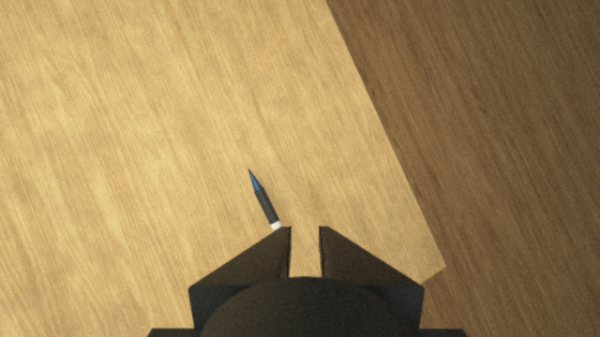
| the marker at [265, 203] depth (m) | 0.42 |
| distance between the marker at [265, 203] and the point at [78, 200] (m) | 0.26 |
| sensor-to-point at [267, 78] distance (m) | 0.47 |
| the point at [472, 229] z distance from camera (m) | 1.45 |
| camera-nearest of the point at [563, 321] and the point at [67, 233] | point at [67, 233] |
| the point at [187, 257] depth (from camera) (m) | 0.40 |
